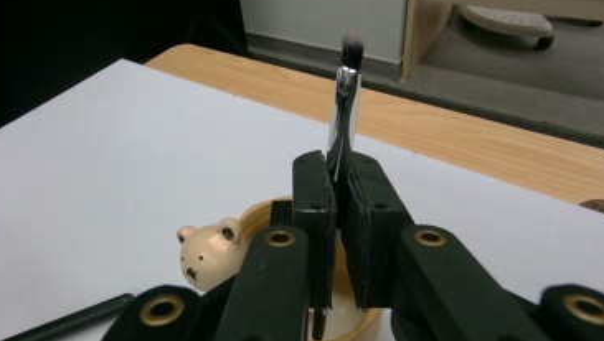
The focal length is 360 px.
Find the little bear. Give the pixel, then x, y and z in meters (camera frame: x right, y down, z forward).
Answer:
(210, 251), at (-0.034, 0.030, 0.134)

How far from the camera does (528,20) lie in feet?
4.818

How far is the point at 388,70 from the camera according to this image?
1433 mm

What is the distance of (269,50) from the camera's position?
163.5 centimetres

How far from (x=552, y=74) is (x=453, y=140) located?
1.373m

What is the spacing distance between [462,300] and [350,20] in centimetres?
143.8

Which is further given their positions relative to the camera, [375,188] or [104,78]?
[104,78]

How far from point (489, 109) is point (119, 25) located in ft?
4.174

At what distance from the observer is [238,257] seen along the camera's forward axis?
0.136m

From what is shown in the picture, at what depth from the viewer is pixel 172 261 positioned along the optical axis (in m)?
0.251

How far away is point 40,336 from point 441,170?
0.292m

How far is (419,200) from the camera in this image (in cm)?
26.7

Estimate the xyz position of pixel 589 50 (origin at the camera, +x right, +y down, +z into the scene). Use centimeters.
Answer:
(118.8, -49.8, 145.6)

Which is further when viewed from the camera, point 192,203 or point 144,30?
point 144,30

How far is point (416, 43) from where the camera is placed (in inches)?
54.99

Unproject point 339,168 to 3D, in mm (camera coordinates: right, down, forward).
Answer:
(10, -1, 100)

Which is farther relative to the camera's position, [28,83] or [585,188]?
[28,83]

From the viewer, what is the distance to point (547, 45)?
1485 mm
